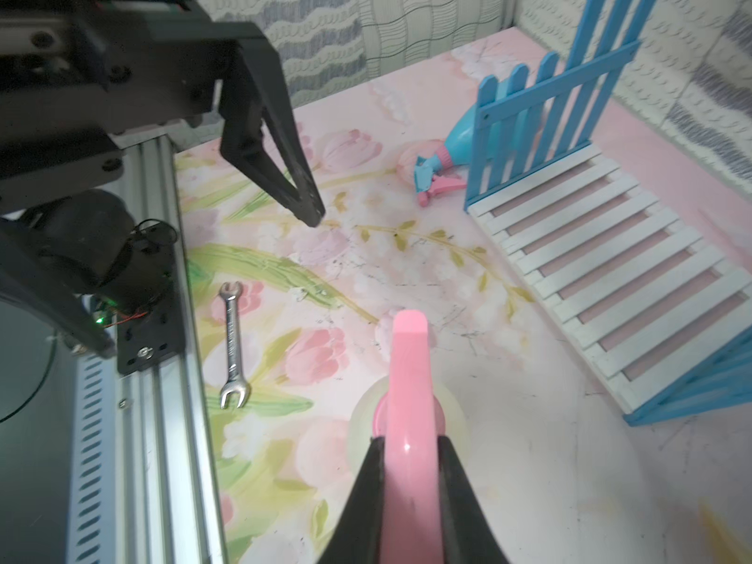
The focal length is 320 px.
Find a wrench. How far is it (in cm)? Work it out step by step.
Location: (231, 290)
Edges: (233, 283), (235, 392)
Size in the image = √((235 - 233)² + (392 - 283)²) = 109 px
Real size ≈ 13.0 cm
Distance from the camera = focal length × real size / size in the image = 320 × 13.0 / 109 = 38.2 cm
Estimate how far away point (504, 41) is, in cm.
63.3
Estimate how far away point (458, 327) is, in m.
0.361
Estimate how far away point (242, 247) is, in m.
0.435
